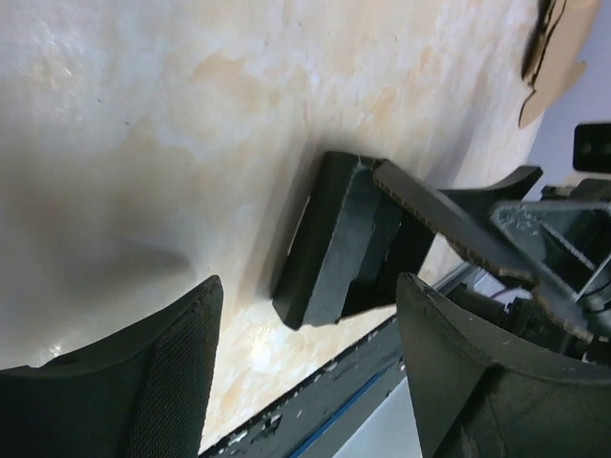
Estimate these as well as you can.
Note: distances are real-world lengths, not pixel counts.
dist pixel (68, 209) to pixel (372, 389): 347 millimetres.
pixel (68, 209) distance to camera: 108 millimetres.
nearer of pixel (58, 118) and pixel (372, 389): Pixel (58, 118).
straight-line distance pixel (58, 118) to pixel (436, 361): 107 millimetres.
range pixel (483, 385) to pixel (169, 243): 105 millimetres.
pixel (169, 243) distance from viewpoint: 139 millimetres.
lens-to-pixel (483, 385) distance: 71 millimetres.
